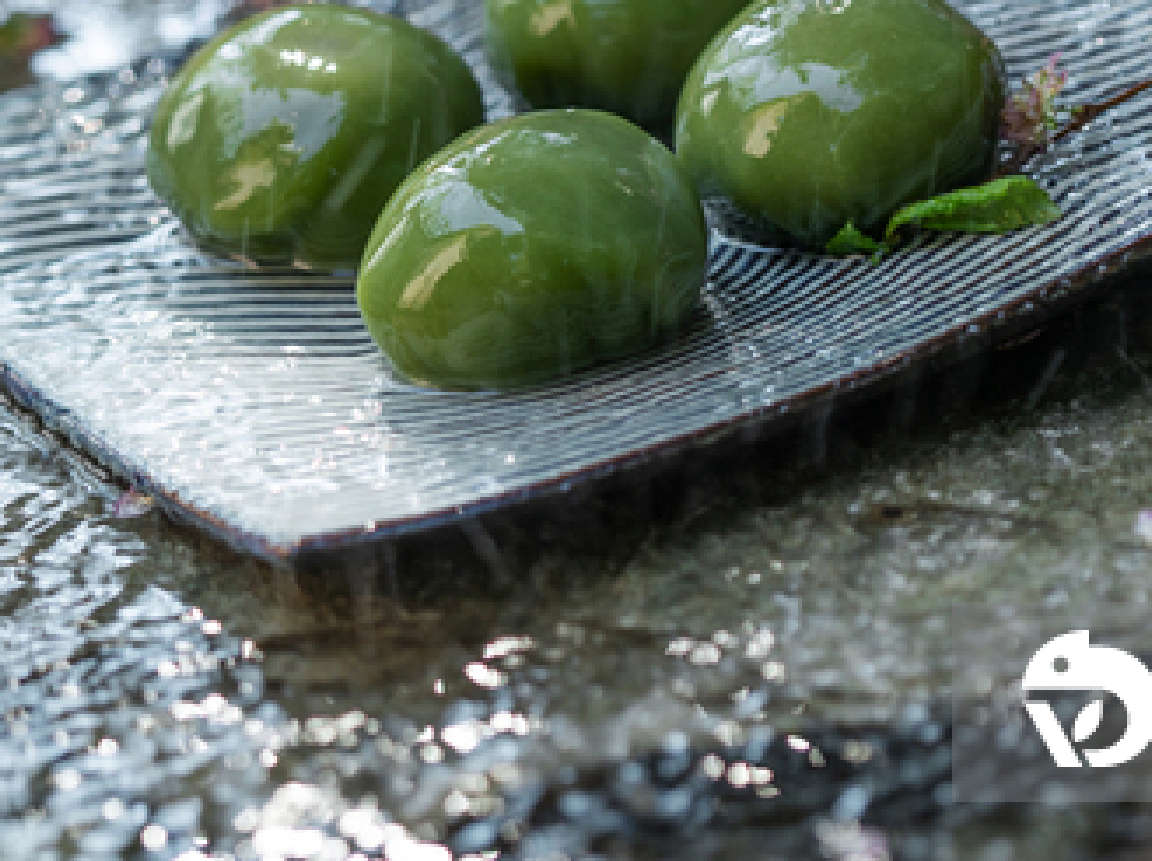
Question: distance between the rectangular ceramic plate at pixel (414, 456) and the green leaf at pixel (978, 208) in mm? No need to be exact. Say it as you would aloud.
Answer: Seventy-seven millimetres

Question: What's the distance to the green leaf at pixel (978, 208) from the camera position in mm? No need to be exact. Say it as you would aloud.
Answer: Three hundred seventy-six millimetres

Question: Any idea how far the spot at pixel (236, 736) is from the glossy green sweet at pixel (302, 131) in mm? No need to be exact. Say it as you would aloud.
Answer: Ninety millimetres

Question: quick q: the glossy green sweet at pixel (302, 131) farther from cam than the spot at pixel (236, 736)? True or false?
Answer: True

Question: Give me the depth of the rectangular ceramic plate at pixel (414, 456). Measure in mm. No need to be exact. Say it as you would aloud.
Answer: Three hundred fifty-seven millimetres

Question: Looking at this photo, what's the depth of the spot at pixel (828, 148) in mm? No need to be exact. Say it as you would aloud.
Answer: Three hundred seventy-seven millimetres

